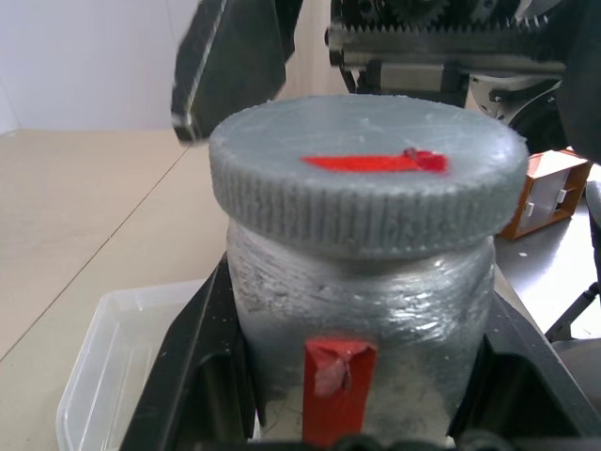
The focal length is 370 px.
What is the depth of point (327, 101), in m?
0.074
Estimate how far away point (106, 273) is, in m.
0.344
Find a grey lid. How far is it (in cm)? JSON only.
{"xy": [404, 215], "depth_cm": 5.0}
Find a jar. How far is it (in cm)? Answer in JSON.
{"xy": [423, 293], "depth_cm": 5.4}
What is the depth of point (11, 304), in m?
0.313
